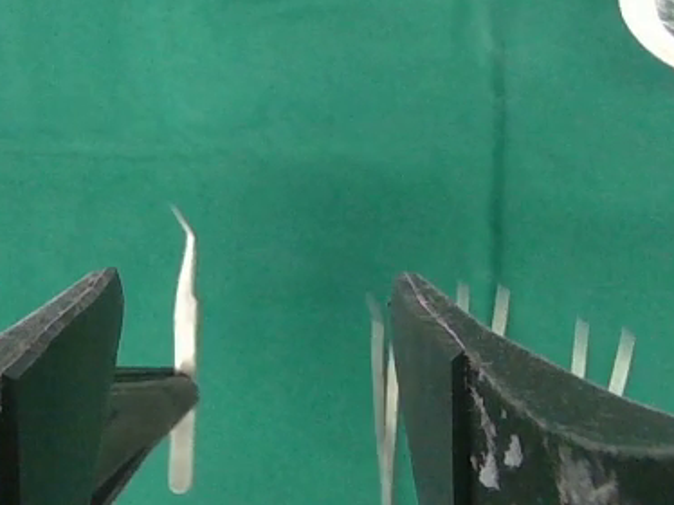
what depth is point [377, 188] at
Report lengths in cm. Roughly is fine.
33
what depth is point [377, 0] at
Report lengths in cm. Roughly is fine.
31
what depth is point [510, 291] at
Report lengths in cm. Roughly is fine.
31
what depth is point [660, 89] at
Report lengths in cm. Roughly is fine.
27
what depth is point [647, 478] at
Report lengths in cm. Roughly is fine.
5
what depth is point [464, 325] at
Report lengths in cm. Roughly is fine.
12
